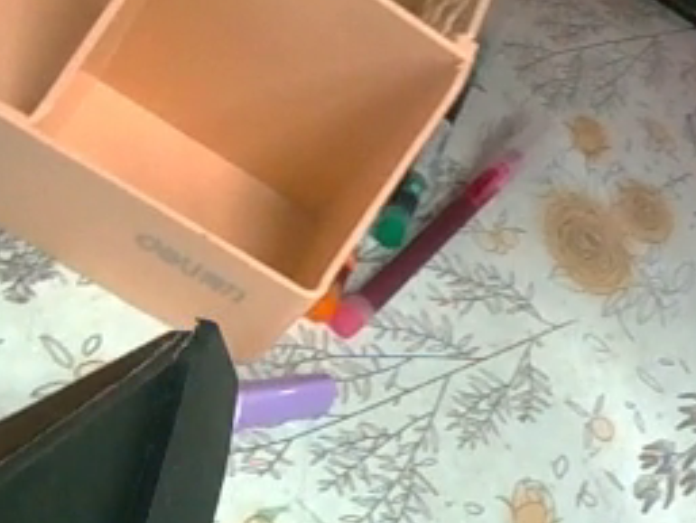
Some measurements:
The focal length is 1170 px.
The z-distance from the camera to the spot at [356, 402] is 355 millimeters.
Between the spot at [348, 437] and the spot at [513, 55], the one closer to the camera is the spot at [348, 437].
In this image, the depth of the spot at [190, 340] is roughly 144 millimeters.
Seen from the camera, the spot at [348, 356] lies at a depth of 362 millimeters.
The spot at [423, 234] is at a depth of 388 millimeters.
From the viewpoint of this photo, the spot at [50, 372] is 318 millimeters away.
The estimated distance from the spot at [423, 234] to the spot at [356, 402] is 64 millimeters.
